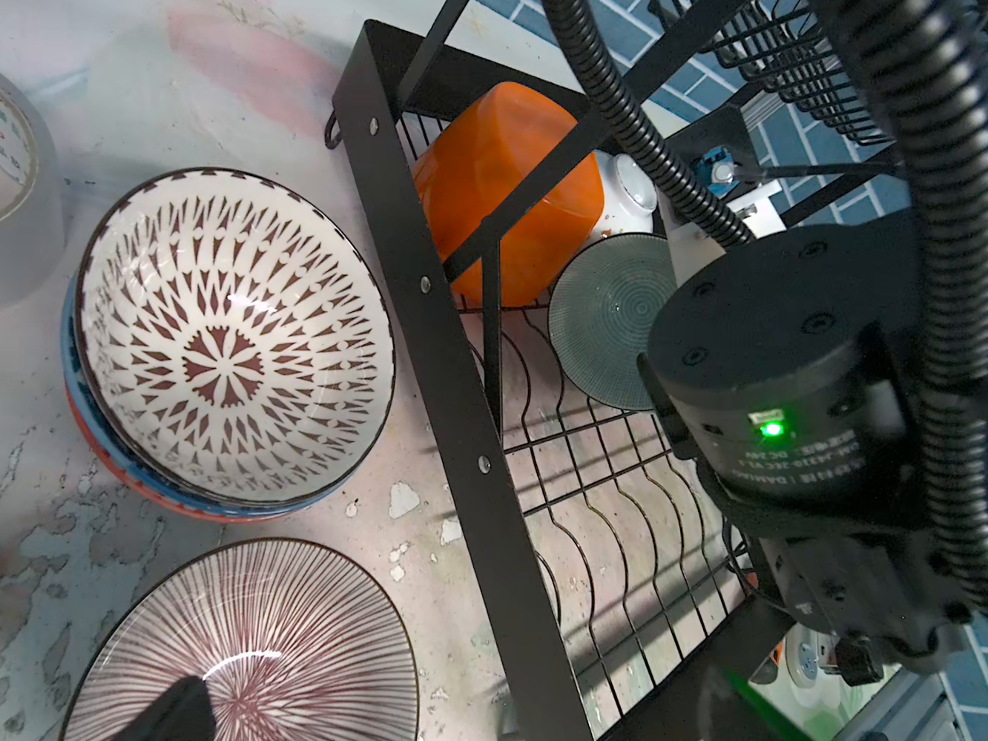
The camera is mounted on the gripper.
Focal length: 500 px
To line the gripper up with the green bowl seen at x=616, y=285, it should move 5 inches to the right and 0 inches up.
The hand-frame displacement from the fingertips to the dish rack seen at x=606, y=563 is 5 inches to the right, 7 inches down and 8 inches forward.
